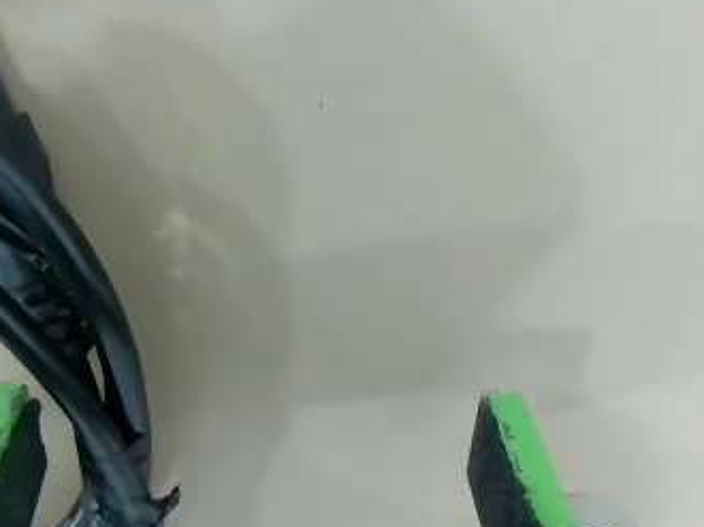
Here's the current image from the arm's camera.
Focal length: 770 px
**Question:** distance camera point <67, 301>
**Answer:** Roughly 130 mm.

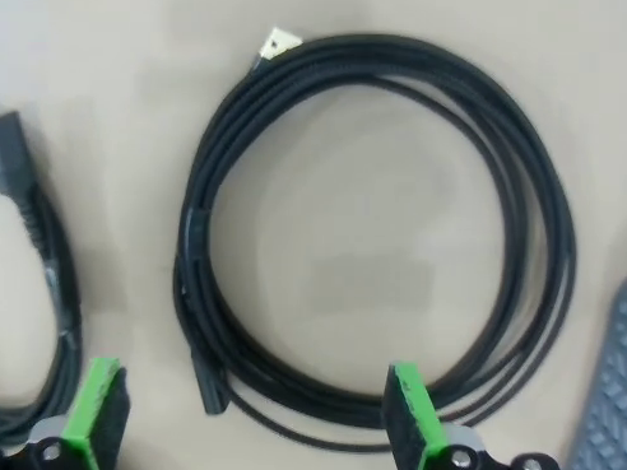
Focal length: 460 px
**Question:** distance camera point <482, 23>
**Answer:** Roughly 172 mm.

